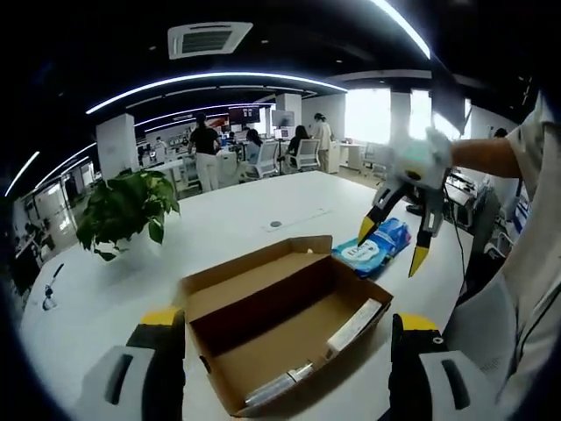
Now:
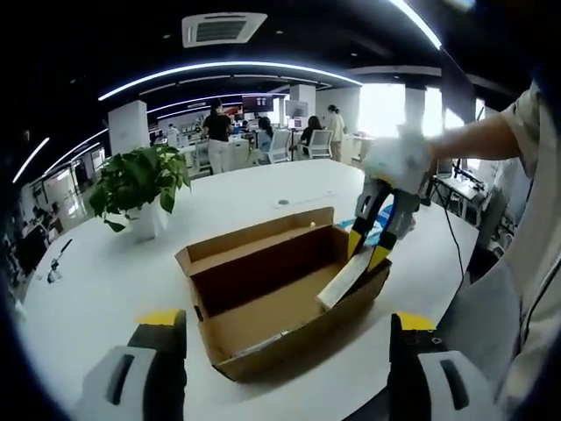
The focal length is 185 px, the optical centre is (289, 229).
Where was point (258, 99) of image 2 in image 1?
[244, 110]
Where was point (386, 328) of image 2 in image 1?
[388, 353]
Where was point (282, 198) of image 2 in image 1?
[274, 220]
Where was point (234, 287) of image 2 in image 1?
[235, 326]
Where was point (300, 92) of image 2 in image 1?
[285, 101]
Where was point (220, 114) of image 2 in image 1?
[207, 127]
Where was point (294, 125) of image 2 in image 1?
[281, 135]
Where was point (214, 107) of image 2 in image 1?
[200, 120]
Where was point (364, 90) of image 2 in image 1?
[349, 97]
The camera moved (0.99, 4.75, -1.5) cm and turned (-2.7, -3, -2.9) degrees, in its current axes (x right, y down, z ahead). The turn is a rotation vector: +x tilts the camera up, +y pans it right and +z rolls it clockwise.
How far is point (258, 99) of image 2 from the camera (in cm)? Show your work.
Match in image 1: (244, 110)
Lens distortion: too large to triangulate
Depth by eye ≈ 265.5 cm
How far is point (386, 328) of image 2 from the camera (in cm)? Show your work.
Match in image 1: (388, 353)
Lens distortion: too large to triangulate
Depth by eye ≈ 25.7 cm
